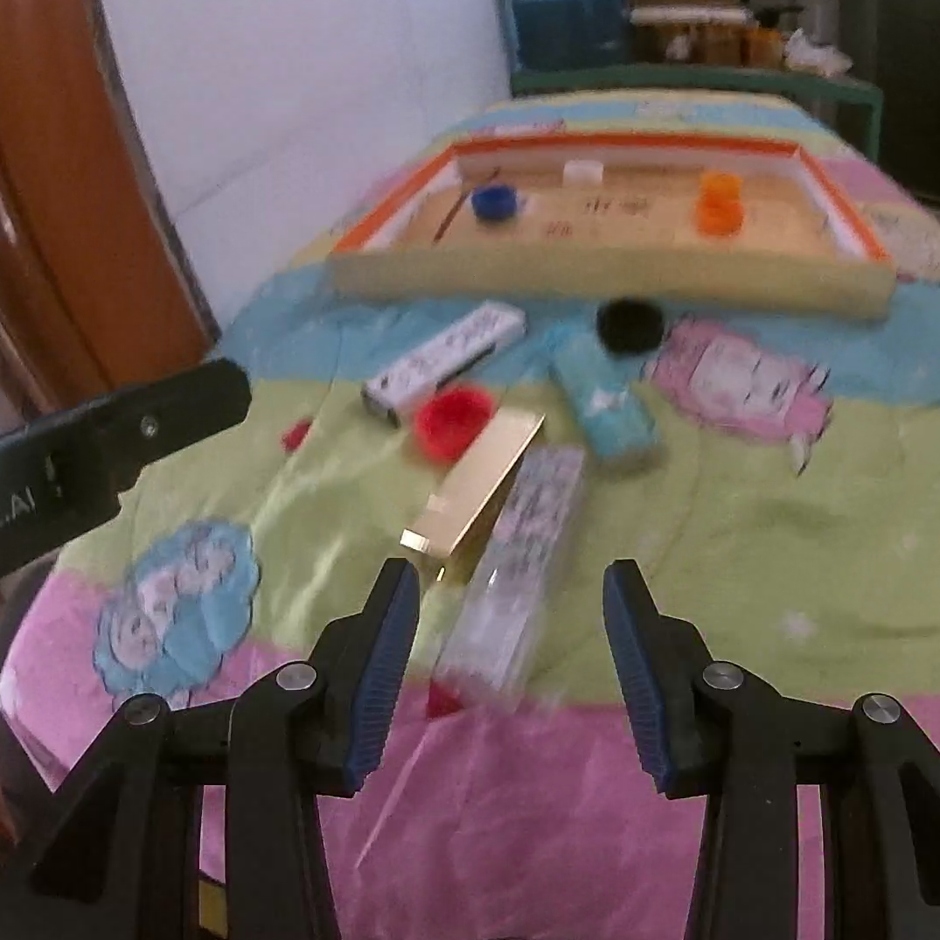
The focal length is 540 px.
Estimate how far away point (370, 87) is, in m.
0.46
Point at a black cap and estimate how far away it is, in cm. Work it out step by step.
Position in the image: (628, 323)
Edges: (595, 327), (665, 327)
Apparent size = 665 - 595 = 70 px
Physical size ≈ 3.0 cm
Distance from the camera = focal length × physical size / apparent size = 540 × 3.0 / 70 = 23.1 cm
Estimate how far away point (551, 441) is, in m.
0.20
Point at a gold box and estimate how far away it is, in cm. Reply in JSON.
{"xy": [481, 489], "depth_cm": 16.4}
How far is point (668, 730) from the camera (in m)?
0.07
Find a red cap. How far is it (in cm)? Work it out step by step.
Position in the image: (449, 421)
Edges: (421, 453), (477, 386)
Apparent size = √((477 - 421)² + (453 - 386)²) = 87 px
Physical size ≈ 3.4 cm
Distance from the camera = focal length × physical size / apparent size = 540 × 3.4 / 87 = 21.1 cm
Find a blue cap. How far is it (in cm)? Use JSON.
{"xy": [495, 199], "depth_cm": 34.1}
